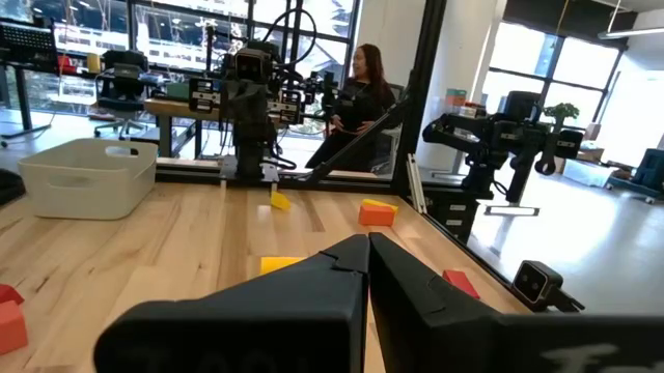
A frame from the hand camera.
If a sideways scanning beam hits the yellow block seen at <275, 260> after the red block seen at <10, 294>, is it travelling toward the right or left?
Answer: Right.
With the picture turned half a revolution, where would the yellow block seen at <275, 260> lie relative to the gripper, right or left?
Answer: Right.
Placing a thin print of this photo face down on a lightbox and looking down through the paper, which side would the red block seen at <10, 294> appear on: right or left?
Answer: Right.
